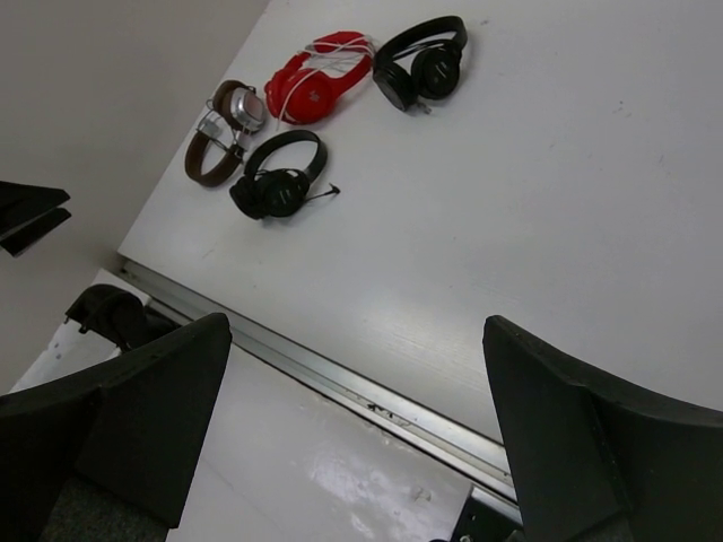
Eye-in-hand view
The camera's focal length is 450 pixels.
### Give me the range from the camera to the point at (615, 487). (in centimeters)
Approx. 6.9 centimeters

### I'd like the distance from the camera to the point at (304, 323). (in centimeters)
Approx. 59.6 centimeters

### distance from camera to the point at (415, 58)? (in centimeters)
Approx. 62.4 centimeters

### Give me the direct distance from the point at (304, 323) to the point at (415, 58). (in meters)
Approx. 0.402 meters

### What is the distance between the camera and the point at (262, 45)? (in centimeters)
Approx. 94.2 centimeters

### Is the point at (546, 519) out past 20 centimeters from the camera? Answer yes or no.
No

